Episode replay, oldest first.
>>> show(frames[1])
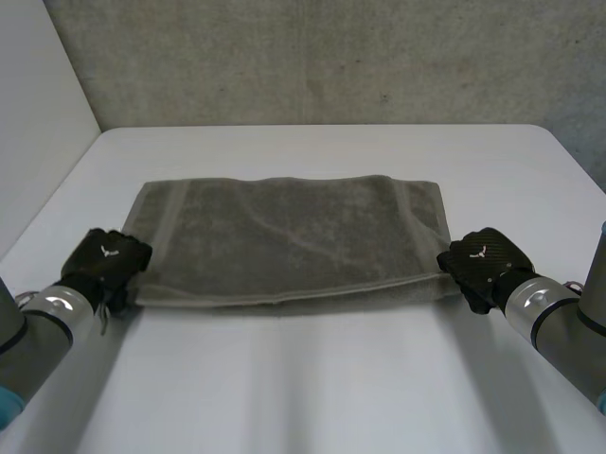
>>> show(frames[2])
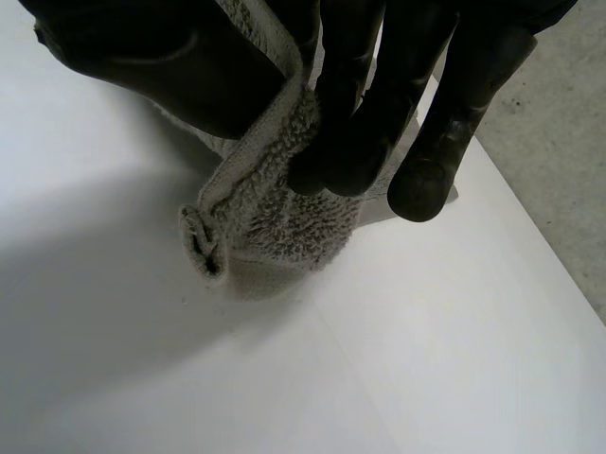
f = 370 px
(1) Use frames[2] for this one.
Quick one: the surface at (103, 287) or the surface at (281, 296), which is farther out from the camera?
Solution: The surface at (281, 296)
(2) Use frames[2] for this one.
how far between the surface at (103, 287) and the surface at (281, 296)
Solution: About 83 mm
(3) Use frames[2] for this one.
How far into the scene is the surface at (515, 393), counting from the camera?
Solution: About 293 mm
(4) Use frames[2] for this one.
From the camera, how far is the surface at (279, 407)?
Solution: About 160 mm
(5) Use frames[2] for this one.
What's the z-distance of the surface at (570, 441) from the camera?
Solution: About 316 mm
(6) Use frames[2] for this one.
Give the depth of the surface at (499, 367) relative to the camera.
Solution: About 296 mm
